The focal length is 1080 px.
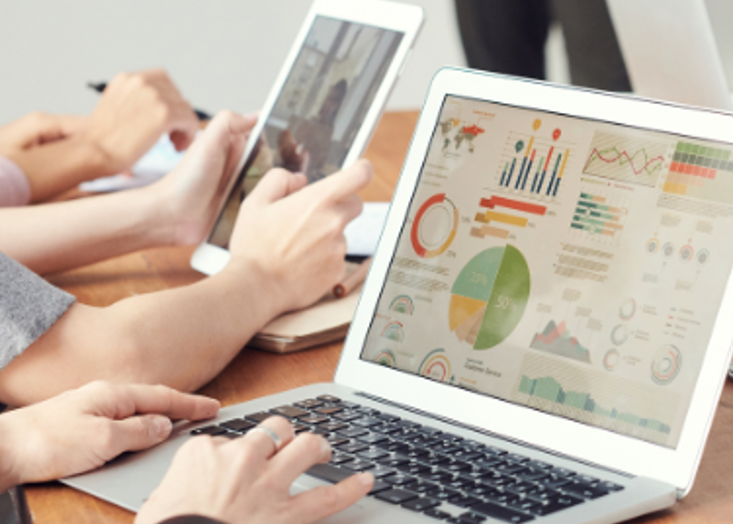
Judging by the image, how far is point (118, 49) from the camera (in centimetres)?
334

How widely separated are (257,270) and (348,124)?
196mm

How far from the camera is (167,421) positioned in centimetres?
76

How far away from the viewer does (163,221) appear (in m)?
1.17

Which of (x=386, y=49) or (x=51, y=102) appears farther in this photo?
(x=51, y=102)

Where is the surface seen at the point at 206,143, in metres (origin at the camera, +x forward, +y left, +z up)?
(1.18, 0.17, 0.13)

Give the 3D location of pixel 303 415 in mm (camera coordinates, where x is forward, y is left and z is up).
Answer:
(788, 46, -112)

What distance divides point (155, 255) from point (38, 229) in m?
0.15

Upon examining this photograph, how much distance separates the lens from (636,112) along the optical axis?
2.49ft

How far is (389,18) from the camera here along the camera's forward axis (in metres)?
1.10

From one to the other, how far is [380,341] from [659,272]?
0.22m

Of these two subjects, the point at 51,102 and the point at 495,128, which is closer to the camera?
the point at 495,128

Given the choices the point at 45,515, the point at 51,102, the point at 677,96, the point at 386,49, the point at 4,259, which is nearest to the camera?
the point at 45,515

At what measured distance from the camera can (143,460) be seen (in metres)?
0.74

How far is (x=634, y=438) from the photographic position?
702 millimetres

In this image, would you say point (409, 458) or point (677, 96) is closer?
point (409, 458)

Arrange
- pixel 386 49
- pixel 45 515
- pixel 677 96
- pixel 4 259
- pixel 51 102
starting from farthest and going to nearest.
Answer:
1. pixel 51 102
2. pixel 677 96
3. pixel 386 49
4. pixel 4 259
5. pixel 45 515

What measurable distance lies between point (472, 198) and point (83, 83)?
274 centimetres

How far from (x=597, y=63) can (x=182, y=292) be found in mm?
1653

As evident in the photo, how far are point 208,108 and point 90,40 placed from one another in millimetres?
407

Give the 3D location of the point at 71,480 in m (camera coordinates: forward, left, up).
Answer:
(0.71, 0.19, -0.14)

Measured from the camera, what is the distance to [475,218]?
82cm

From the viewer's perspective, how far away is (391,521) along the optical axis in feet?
2.08
